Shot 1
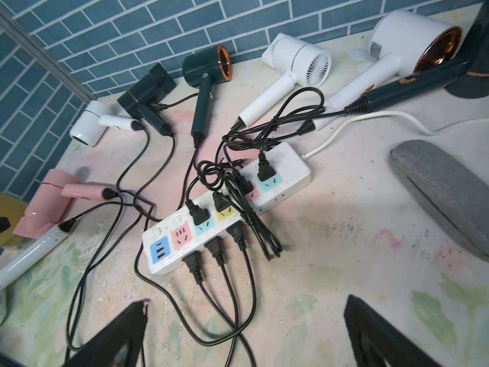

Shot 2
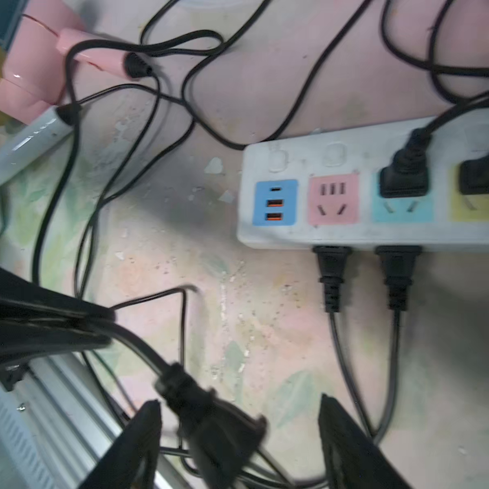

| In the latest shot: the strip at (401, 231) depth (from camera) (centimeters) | 17.4 |
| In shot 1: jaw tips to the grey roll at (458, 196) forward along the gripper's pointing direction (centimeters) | 14.3 |
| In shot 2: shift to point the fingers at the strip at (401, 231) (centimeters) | 10.6 to the right / 2.1 up |
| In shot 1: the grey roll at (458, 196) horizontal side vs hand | right |
